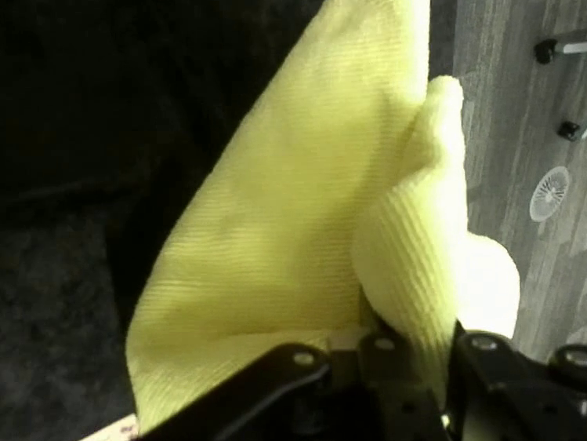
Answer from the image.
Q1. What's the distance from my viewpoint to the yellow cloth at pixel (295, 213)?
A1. about 15.9 centimetres

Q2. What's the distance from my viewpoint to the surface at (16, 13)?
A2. about 18.4 centimetres

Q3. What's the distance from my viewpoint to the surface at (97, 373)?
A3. about 26.0 centimetres

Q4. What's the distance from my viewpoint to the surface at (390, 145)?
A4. about 15.9 centimetres

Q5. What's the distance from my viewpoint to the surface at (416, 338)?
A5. about 13.1 centimetres

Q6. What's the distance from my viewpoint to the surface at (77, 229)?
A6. about 22.5 centimetres

